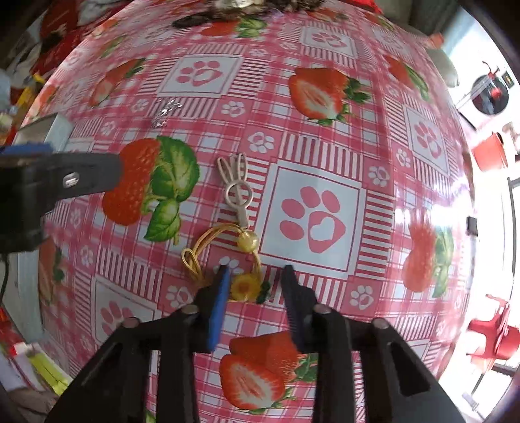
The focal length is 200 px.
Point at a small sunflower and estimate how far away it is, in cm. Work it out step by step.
Pixel: (246, 288)
Edge pixels: (245, 273), (245, 301)
Apparent size = 301 - 273 = 28 px
Real size: about 1.8 cm
Distance from the camera = focal length * real size / apparent size = 200 * 1.8 / 28 = 12.9 cm
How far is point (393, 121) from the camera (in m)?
0.14
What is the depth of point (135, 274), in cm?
12.8
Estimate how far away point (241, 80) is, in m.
0.15
